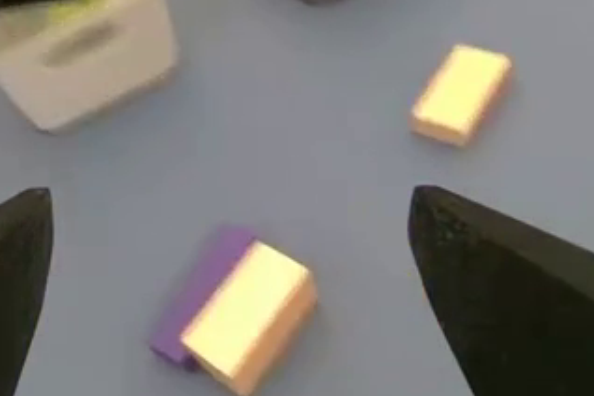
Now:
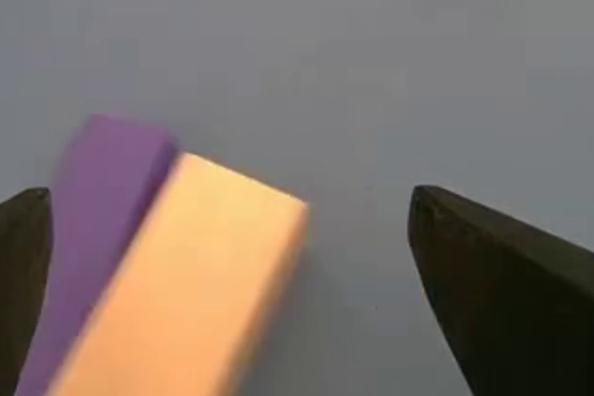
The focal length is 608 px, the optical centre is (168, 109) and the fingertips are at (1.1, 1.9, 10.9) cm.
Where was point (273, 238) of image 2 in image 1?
[291, 282]
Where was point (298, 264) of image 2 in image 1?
[310, 308]
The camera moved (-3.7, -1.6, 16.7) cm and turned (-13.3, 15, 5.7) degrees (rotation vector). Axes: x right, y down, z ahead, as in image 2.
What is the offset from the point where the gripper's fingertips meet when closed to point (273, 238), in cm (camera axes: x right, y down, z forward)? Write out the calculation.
In image 1: (291, 282)
Lens distortion: small
Corrected for the turn = (291, 282) rotated by (13.3, -15, -5.7) degrees = (137, 129)
Shift in x = 137 - 273 = -136 px
Pixels from centre = 137 - 168 = -31 px
Depth = (focal length * move right - pixels from centre * move ahead) / shift = (608 * (-3.7) - (-31) * 16.7) / (-136) = (-2249.6 - (-517.7)) / (-136) = -1731.9 / (-136) = 12.7 cm
Right of the camera = (x - centre x) * depth / focal length = (273 - 168) * 12.7 / 608 = 2.2 cm
Down from the camera = (y - centre y) * depth / focal length = (238 - 109) * 12.7 / 608 = 2.7 cm
Offset = (right, down, depth) - fingertips = (2.2, 2.7, 12.7) - (1.1, 1.9, 10.9) = (1.1, 0.8, 1.8) cm
Would the fingertips close on that exact spot? maybe
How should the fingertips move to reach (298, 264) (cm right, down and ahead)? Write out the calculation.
In image 1: (310, 308)
Lens distortion: small
Corrected for the turn = (310, 308) rotated by (13.3, -15, -5.7) degrees = (156, 150)
Shift in x = 156 - 298 = -142 px
Pixels from centre = 156 - 168 = -12 px
Depth = (focal length * move right - pixels from centre * move ahead) / shift = (608 * (-3.7) - (-12) * 16.7) / (-142) = (-2249.6 - (-200.4)) / (-142) = -2049.2 / (-142) = 14.4 cm
Right of the camera = (x - centre x) * depth / focal length = (298 - 168) * 14.4 / 608 = 3.1 cm
Down from the camera = (y - centre y) * depth / focal length = (264 - 109) * 14.4 / 608 = 3.7 cm
Offset = (right, down, depth) - fingertips = (3.1, 3.7, 14.4) - (1.1, 1.9, 10.9) = (2.0, 1.8, 3.5) cm
Would the fingertips close on that exact spot? no
